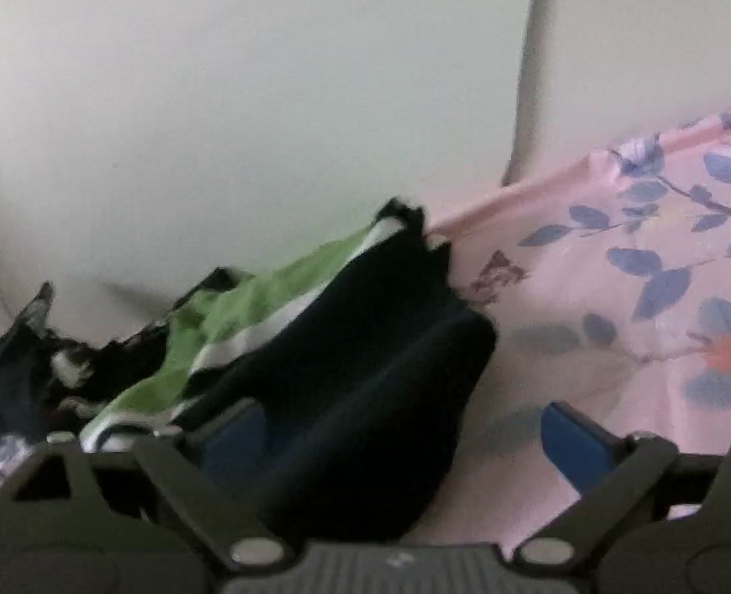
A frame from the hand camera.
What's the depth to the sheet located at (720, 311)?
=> Its depth is about 0.246m.
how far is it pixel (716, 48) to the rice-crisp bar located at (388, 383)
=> There isn't a rice-crisp bar in this view.
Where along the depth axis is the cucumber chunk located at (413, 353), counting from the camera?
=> I can't spot any cucumber chunk.
